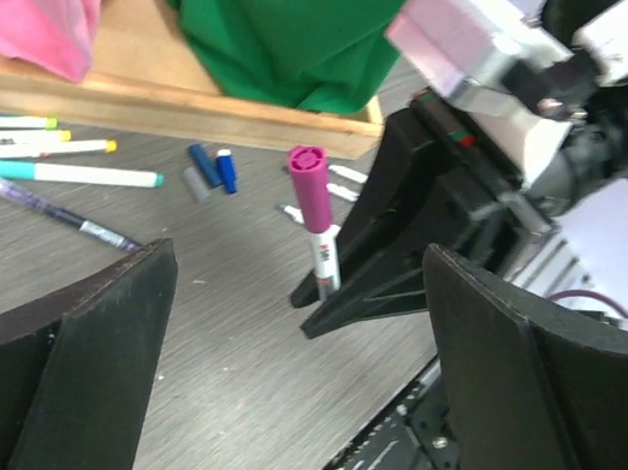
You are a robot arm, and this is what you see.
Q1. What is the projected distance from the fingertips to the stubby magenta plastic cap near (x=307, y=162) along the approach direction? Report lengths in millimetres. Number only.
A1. 19

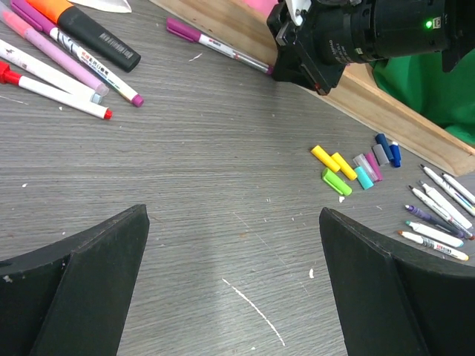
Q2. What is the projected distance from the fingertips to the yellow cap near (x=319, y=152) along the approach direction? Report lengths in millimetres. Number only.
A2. 168

